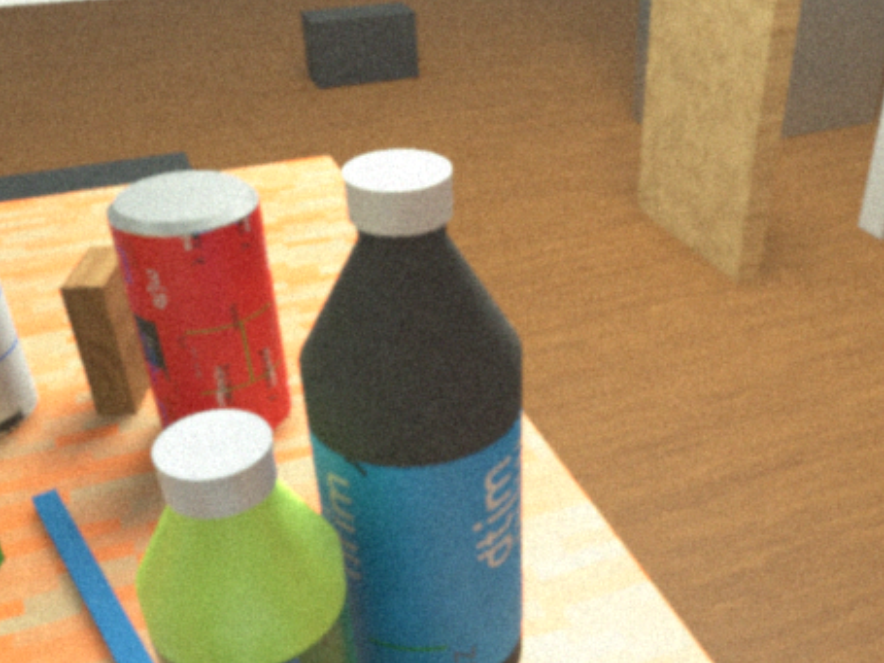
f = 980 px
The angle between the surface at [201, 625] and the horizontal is 61 degrees.
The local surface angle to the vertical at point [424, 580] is 0 degrees.
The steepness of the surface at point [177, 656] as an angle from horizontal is 90 degrees.
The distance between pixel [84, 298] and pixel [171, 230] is 9 centimeters.
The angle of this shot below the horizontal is 30 degrees.
